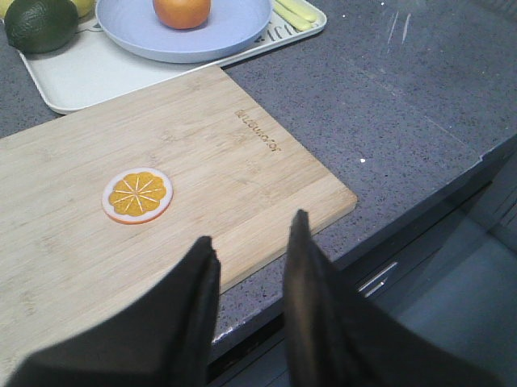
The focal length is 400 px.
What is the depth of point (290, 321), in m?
0.111
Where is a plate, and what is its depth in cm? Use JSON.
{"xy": [236, 22], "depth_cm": 54.9}
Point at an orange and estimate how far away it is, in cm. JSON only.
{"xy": [176, 14], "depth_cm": 49.4}
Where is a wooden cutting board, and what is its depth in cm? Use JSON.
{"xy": [76, 265], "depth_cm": 29.6}
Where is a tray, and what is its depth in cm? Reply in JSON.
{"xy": [76, 76], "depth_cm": 45.9}
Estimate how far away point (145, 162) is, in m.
0.365
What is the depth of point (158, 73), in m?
0.469
